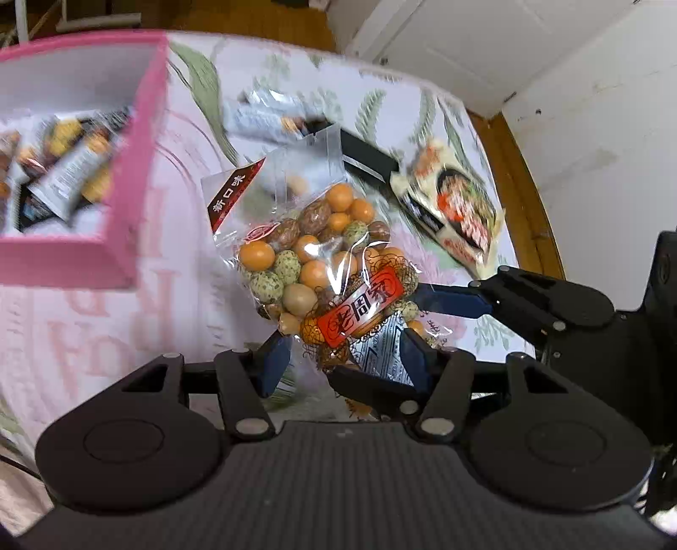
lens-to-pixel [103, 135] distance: 20.2 centimetres
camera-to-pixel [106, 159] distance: 20.6 centimetres
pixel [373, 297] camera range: 16.6 centimetres
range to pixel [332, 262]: 16.0 centimetres
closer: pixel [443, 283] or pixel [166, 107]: pixel [166, 107]
